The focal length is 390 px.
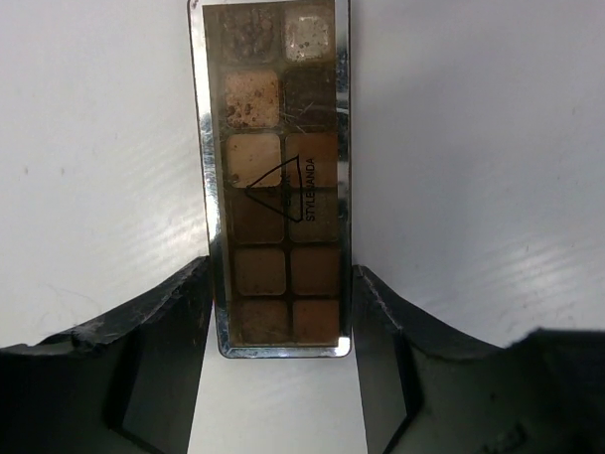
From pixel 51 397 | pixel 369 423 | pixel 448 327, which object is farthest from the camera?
pixel 369 423

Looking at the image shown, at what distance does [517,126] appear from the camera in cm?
13.5

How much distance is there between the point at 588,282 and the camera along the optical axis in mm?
147

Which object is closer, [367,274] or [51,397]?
[51,397]

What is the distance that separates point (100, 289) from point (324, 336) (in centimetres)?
9.7

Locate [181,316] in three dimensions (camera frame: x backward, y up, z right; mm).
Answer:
(-106, -24, -33)

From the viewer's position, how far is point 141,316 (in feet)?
0.294

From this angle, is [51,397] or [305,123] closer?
[51,397]

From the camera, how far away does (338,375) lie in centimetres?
16.5

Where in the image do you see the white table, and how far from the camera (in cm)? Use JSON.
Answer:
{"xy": [476, 135], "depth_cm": 13.7}

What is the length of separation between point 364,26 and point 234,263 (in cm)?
9.5

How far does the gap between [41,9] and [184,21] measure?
53mm

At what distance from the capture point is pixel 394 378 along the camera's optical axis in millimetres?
81

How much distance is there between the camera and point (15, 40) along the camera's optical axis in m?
0.142

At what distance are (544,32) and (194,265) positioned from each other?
0.141m

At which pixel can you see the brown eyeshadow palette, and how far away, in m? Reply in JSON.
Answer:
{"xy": [275, 174], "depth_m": 0.138}

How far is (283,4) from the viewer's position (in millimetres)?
125

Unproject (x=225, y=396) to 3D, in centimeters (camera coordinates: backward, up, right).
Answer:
(-17.3, -7.6, -3.5)

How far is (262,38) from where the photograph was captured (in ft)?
0.420
